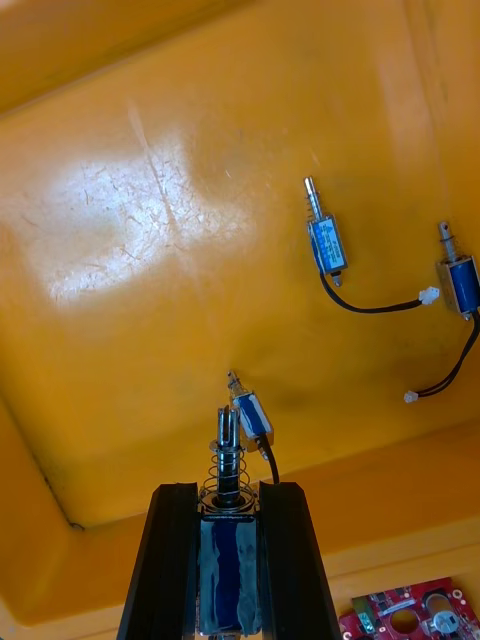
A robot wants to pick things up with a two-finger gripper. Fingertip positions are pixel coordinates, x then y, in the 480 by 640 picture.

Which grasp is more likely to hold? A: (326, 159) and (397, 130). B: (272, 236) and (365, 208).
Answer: B

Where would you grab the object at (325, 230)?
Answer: [[298, 288], [361, 229]]

